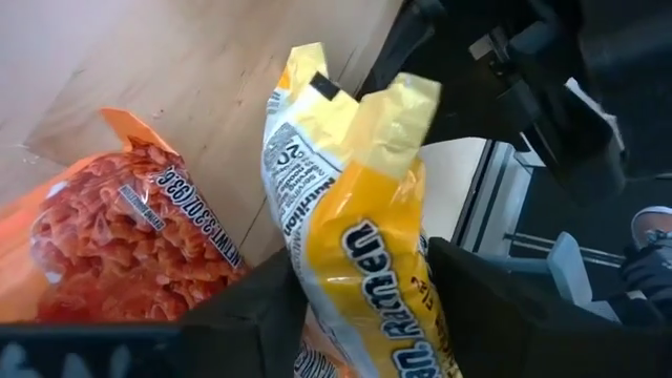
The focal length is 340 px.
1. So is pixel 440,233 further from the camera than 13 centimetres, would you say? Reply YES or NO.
YES
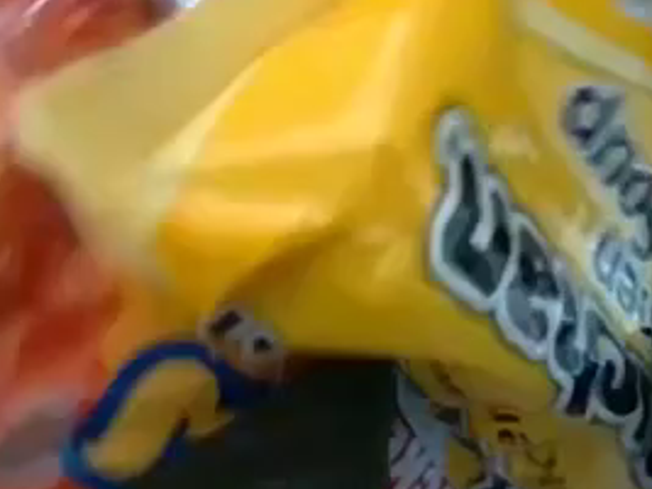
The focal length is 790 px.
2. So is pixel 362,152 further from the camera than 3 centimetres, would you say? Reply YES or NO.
YES
